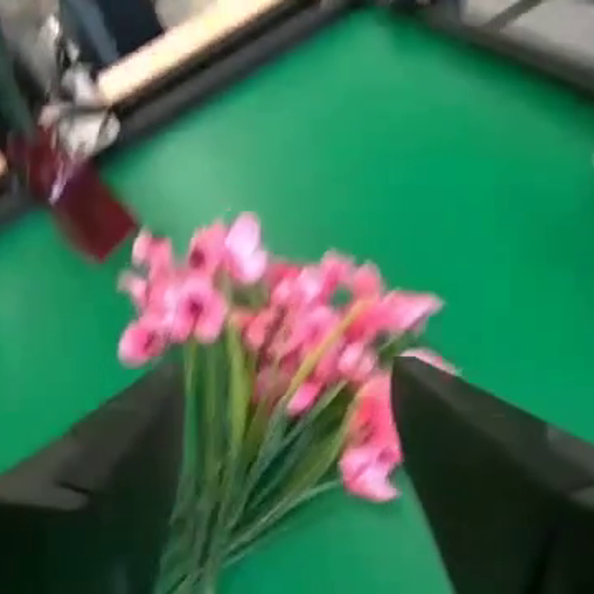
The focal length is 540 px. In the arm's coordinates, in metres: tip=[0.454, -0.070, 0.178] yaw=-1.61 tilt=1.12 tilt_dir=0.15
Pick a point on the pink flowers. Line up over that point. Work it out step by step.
Pink flowers: pixel (273, 347)
Where the gripper would land: (398, 588)
Gap right in the image ≈ -0.037 m
Gap up in the image ≈ 0.111 m
Image right, in the arm's axes = (cos(yaw), sin(yaw)) = (cos(-1.61), sin(-1.61)) = (-0.039, -0.999)
Image up, in the arm's axes = (-sin(yaw), cos(yaw)) = (0.999, -0.039)
Move = gap right × image right + gap up × image up = -0.037 × (-0.039, -0.999) + 0.111 × (0.999, -0.039) = (0.112, 0.033) m
Goal = tip + move = (0.454, -0.070) + (0.112, 0.033) = (0.566, -0.037) m
Length of the move = √(0.112² + 0.033²) = 0.117 m
Lined up before the move (within 0.02 m)? 0.117 ≥ 0.02, so no
